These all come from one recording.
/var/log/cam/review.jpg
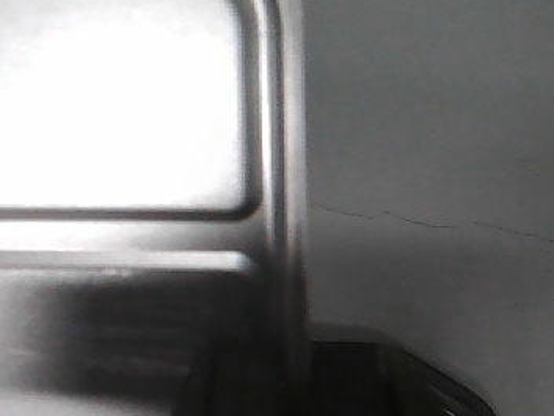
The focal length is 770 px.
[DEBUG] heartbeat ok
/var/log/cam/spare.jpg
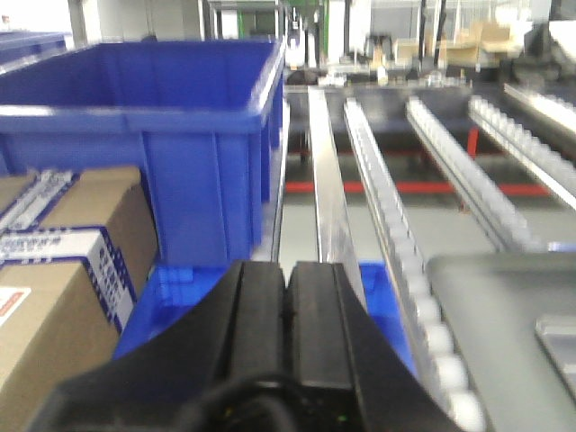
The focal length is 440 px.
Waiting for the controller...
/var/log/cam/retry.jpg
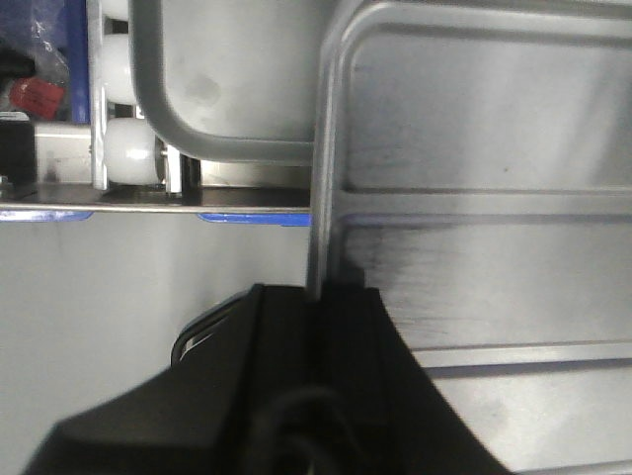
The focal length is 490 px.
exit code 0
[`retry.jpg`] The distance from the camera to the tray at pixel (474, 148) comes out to 5 in.
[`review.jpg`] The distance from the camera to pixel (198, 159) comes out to 5 in.
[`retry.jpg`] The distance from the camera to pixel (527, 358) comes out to 6 in.
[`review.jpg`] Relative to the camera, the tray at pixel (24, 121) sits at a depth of 5 in.
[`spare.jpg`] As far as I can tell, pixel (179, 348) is 3 in from the camera.
